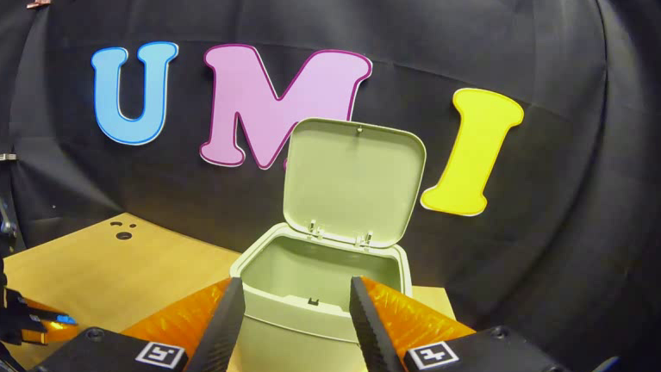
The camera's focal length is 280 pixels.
Prompt: Okay, the surface at (371, 302) versus the surface at (153, 38): which one's closer to the camera?
Response: The surface at (371, 302).

Prompt: How far off is the surface at (249, 189) from the surface at (364, 256)? Give it in cm.
Response: Roughly 32.9 cm.

Prompt: How far is the surface at (238, 29) from where the picture was taken? Give it in cm.
Response: Roughly 45.0 cm.

Prompt: What depth does the camera see the surface at (364, 256) at? Give it in cm.
Response: Roughly 41.1 cm.

Prompt: Could you work out the distance between the surface at (371, 302) and the surface at (440, 202)? Give it in cm.
Response: Roughly 47.8 cm.

Prompt: From the viewpoint of this shot, is the surface at (249, 189) under 40 cm away?
Response: No.

Prompt: Tell me the distance from the viewpoint to the surface at (79, 52). Give it in cm.
Response: Roughly 40.7 cm.

Prompt: What's the distance from my viewpoint to the surface at (440, 202)? Give it in cm.
Response: Roughly 55.1 cm.

